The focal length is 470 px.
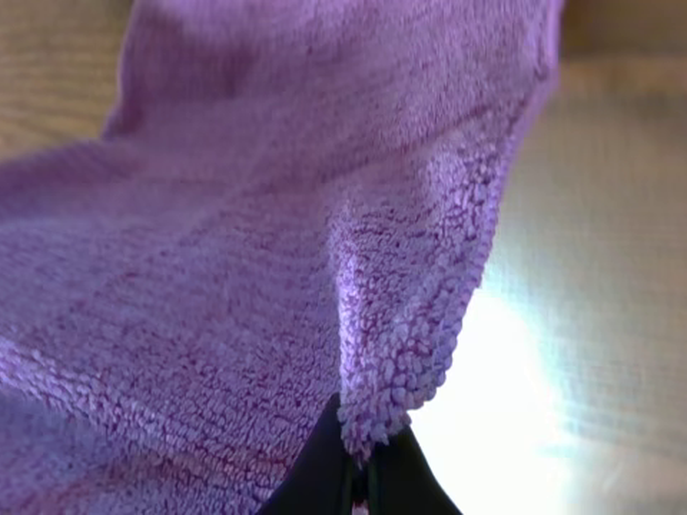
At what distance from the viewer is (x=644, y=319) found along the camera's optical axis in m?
0.209

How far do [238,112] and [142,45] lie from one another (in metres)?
0.079

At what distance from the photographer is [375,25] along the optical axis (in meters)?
0.225

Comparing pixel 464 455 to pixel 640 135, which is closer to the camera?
pixel 640 135

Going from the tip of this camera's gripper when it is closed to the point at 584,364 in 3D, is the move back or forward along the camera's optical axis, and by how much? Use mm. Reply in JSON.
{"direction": "forward", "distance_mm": 133}

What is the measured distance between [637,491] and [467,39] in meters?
0.240

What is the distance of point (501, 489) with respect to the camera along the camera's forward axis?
27.3cm

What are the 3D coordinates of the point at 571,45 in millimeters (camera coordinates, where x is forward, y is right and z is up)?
(193, 97, 91)

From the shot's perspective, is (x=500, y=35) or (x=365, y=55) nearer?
(x=500, y=35)

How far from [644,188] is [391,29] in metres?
0.136

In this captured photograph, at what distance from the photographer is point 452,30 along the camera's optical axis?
20.5 centimetres

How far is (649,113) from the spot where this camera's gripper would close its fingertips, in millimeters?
180

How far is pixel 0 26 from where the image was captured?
0.375 m

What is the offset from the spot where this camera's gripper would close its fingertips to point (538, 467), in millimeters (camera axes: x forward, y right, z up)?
(162, 107, -84)

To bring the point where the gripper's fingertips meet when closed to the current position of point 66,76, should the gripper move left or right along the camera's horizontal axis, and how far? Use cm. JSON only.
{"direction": "left", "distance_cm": 21.2}

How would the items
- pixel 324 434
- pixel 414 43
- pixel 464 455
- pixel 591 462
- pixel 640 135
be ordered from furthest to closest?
pixel 464 455, pixel 591 462, pixel 414 43, pixel 640 135, pixel 324 434

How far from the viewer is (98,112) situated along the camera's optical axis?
0.350 m

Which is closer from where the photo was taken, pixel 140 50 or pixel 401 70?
pixel 401 70

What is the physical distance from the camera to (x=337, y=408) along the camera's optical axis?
0.082 m

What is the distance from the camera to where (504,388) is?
0.254 meters

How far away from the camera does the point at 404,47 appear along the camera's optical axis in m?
0.217

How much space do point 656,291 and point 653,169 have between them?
5.5cm

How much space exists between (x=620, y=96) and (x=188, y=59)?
0.761 feet

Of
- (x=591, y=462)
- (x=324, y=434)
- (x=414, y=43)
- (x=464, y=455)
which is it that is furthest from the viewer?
(x=464, y=455)

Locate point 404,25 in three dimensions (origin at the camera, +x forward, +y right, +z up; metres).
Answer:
(0.218, 0.029, 0.110)

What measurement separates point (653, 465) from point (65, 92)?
45.6 cm

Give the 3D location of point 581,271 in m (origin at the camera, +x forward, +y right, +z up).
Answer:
(0.217, 0.114, -0.006)
